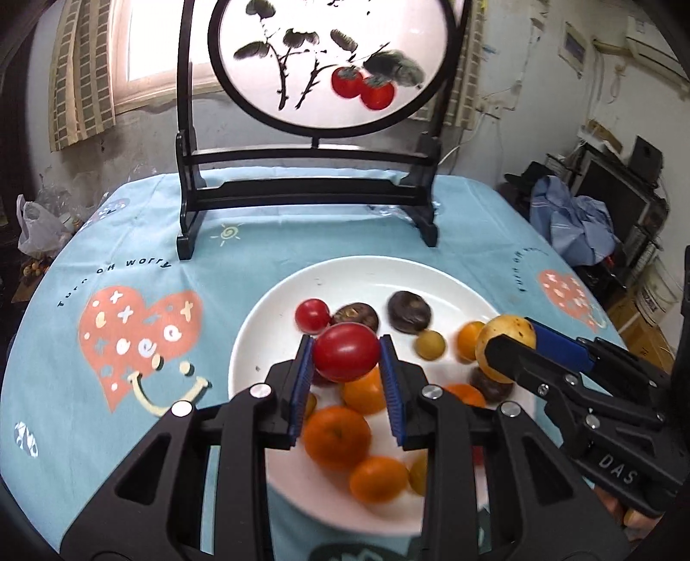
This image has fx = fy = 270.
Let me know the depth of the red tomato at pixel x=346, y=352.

It's about 4.2 inches away.

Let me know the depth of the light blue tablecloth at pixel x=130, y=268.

It's about 9.8 inches away.

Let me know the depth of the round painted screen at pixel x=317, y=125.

It's about 11.7 inches away.

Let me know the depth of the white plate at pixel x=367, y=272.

It's about 11.0 inches away.

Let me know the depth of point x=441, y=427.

It's about 2.4 inches away.

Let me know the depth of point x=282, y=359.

It's about 8.3 inches away.

